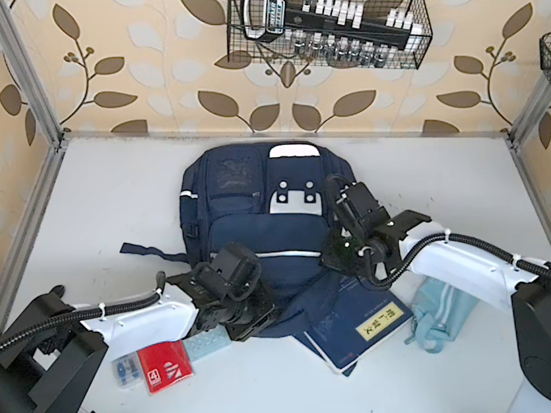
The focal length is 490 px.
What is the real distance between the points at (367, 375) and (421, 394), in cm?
10.8
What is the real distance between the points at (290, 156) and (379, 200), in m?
0.226
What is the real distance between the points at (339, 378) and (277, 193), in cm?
39.2
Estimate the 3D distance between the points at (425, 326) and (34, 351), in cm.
64.5
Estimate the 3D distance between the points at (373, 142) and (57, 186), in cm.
77.8
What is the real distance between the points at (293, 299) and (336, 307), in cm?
10.2
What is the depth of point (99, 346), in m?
0.464
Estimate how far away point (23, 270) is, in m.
1.006
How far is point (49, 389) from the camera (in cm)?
44.5
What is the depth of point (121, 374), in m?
0.855
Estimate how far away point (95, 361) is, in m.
0.456
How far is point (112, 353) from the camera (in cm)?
50.6
